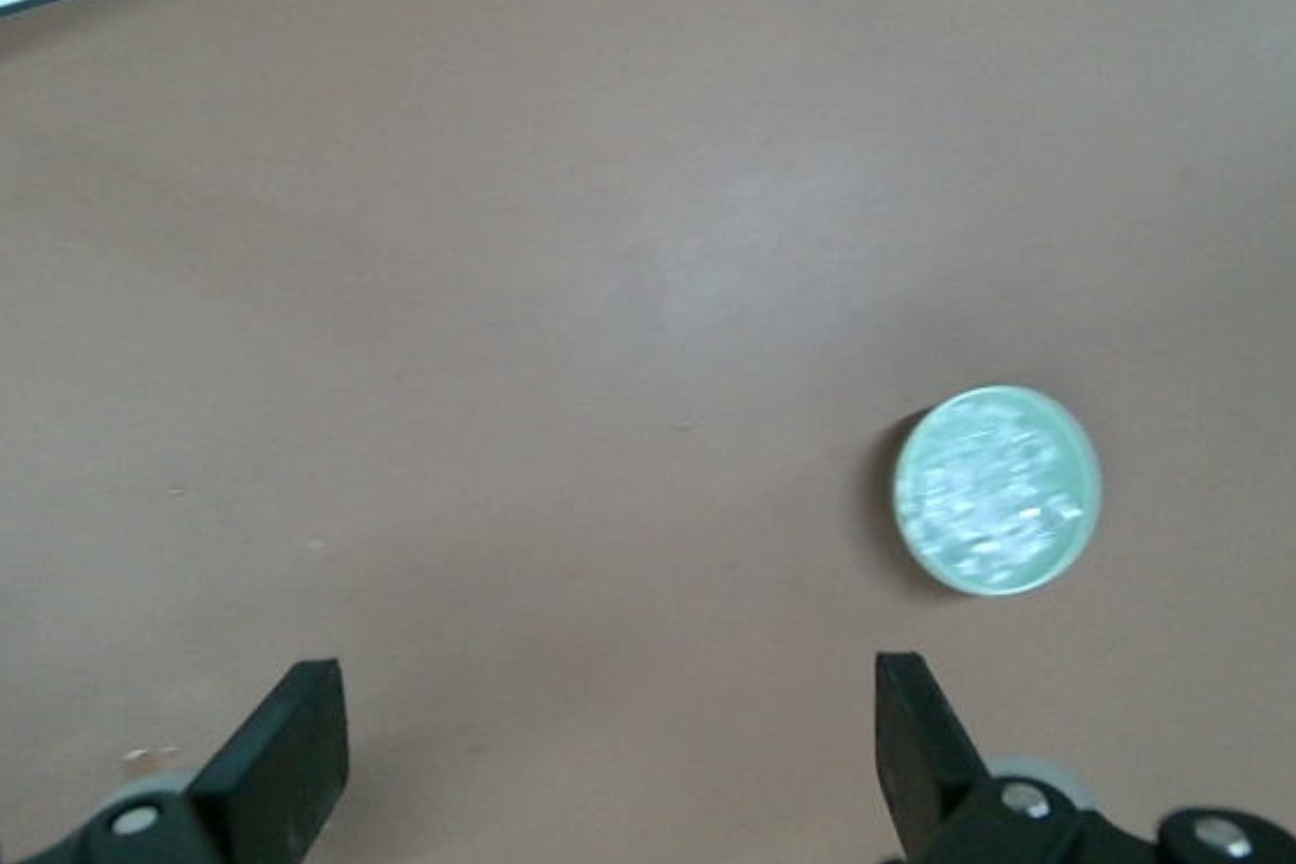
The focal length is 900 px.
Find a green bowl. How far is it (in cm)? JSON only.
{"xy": [999, 470], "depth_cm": 59.7}
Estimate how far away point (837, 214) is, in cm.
63.0
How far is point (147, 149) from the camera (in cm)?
57.9
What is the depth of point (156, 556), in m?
0.568
